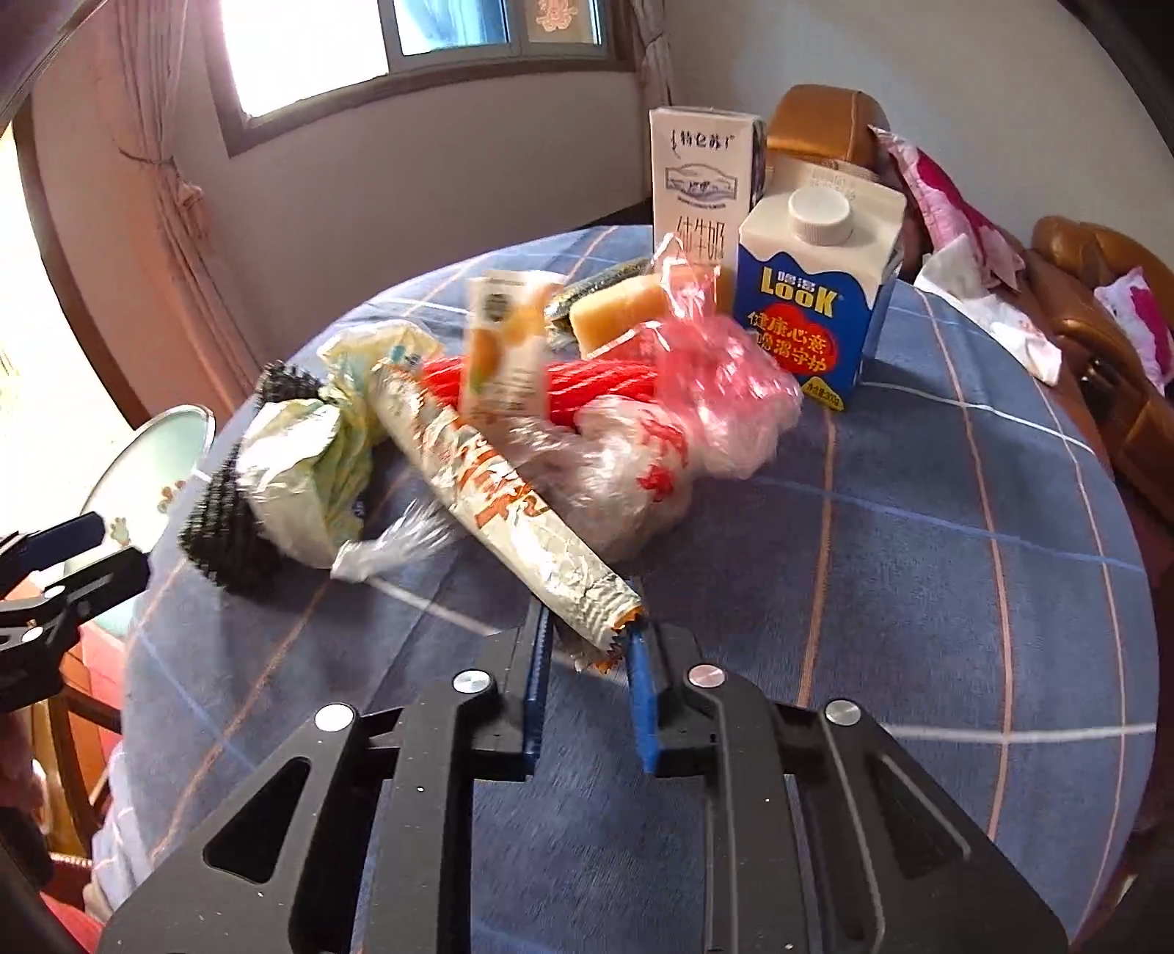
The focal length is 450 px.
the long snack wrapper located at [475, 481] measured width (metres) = 0.021
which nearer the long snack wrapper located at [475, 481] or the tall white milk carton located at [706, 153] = long snack wrapper
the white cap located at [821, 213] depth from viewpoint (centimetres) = 14.9
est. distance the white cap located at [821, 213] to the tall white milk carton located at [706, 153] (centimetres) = 6.5
